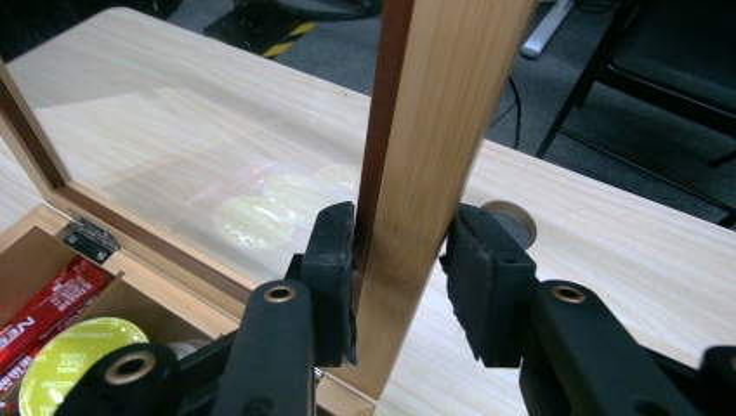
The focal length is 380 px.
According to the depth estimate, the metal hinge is 21.4 cm from the camera.
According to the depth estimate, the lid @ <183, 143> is 35.4 cm from the camera.
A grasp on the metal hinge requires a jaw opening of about 1.6 cm.
